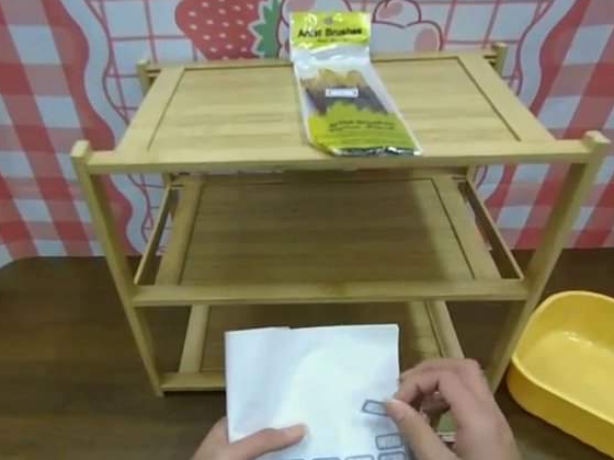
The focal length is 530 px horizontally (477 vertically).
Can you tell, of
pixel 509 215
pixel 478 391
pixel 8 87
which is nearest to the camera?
pixel 478 391

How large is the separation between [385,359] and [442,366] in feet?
0.13

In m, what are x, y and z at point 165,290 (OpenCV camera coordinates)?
(-0.123, 0.058, 0.452)

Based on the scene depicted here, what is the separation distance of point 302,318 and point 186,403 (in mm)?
170

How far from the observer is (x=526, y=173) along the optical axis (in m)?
0.67

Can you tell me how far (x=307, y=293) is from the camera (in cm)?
44.7

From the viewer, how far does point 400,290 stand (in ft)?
1.50

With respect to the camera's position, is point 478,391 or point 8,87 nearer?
point 478,391

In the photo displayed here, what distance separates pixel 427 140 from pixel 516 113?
0.272 feet

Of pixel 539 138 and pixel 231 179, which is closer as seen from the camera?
pixel 539 138

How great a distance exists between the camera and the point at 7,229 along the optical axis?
684mm

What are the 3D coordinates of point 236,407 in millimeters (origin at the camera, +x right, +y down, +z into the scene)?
(-50, 138, 361)

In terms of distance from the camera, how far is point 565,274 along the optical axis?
2.412ft

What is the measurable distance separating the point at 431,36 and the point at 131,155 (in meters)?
0.32

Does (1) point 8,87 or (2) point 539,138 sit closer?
(2) point 539,138

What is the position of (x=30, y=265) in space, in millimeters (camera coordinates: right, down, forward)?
(-389, 55, 721)

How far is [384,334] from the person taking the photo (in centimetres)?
39.7

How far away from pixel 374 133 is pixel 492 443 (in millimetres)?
234

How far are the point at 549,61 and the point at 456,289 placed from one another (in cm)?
28.3

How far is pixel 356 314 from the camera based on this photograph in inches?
24.46

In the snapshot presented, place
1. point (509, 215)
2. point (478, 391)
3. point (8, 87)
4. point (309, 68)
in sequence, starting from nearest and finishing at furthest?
point (478, 391)
point (309, 68)
point (8, 87)
point (509, 215)

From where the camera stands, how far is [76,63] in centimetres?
53.6

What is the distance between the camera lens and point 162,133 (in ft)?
1.30
